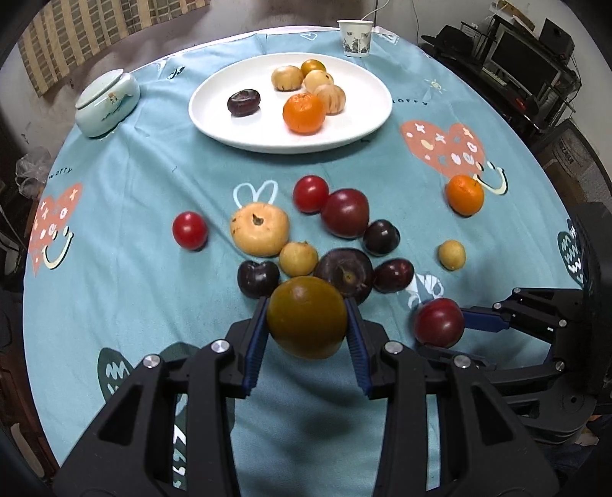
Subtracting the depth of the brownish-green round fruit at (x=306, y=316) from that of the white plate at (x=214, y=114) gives 0.154 metres.
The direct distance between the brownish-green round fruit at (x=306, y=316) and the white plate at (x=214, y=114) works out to 0.271 metres.
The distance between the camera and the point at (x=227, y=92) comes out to 0.273 metres.
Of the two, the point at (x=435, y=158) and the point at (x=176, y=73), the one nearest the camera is the point at (x=435, y=158).
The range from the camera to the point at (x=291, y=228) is 0.198 metres.
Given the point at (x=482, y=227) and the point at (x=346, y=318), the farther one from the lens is the point at (x=482, y=227).
